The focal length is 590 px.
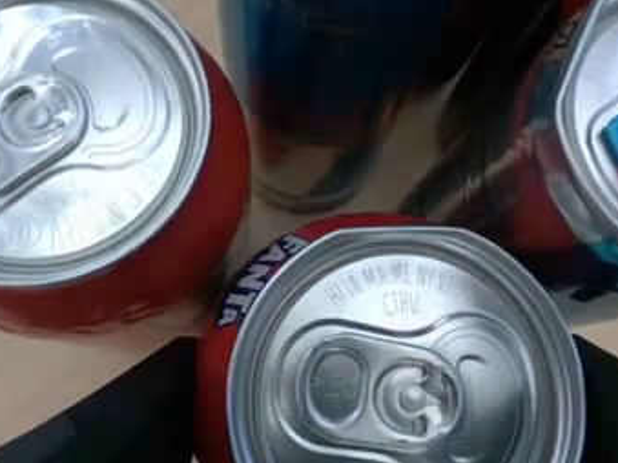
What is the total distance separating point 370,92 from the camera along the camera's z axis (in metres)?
0.133

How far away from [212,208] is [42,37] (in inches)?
1.43

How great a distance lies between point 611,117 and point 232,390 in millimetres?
66

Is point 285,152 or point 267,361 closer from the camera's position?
point 267,361

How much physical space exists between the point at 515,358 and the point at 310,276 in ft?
0.103

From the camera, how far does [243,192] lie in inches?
4.07

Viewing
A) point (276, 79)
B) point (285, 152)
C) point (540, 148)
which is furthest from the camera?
point (285, 152)

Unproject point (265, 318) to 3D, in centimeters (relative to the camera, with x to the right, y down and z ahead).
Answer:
(-0.6, 1.2, 8.3)

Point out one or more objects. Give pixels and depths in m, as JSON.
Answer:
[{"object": "red can", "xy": [387, 403], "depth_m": 0.081}]

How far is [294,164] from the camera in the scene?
173 millimetres

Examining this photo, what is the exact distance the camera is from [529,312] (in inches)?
3.37

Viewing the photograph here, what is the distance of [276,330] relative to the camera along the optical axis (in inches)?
3.24

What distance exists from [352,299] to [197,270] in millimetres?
28

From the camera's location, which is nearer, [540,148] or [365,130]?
[540,148]

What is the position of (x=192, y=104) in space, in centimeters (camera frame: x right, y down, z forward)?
(-1.8, -1.9, 9.0)

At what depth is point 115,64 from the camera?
0.296 ft

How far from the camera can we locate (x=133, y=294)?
92 millimetres

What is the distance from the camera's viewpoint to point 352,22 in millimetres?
108
